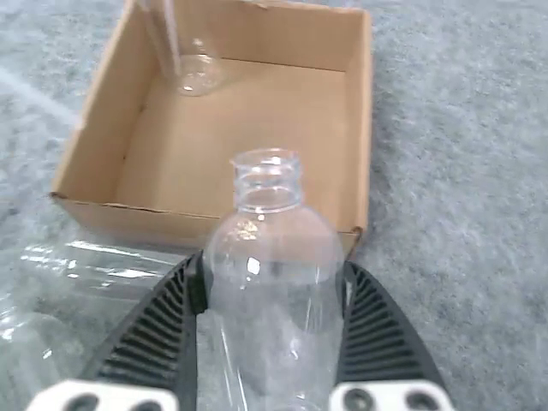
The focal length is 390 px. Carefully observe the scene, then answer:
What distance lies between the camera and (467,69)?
302 mm

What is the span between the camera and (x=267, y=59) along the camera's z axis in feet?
0.978

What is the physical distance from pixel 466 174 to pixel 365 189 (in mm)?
98

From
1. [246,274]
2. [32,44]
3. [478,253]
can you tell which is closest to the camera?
[246,274]

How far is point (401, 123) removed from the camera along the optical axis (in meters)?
0.275

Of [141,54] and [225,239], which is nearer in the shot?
[225,239]

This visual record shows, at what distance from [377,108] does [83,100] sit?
22.0cm

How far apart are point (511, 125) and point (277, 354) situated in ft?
0.810

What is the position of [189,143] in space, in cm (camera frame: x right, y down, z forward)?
(-5.7, -4.3, 27.2)

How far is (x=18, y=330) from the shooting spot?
8.64 inches

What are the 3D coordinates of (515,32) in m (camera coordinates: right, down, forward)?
(0.206, -0.144, 0.326)

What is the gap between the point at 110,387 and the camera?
74 millimetres

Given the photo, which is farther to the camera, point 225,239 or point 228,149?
point 228,149

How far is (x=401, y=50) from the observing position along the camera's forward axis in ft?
1.029

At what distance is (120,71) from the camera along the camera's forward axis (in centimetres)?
24.4

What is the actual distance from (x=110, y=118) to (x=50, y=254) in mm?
92

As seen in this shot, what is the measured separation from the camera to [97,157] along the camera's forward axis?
0.229 m

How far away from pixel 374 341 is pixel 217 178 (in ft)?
0.611

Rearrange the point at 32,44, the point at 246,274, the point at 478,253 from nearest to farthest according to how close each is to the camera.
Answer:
1. the point at 246,274
2. the point at 478,253
3. the point at 32,44

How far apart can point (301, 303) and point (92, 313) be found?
15.4cm

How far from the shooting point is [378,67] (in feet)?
0.996

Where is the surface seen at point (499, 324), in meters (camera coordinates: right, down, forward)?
(0.124, 0.065, 0.212)

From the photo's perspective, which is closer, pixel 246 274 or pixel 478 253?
pixel 246 274
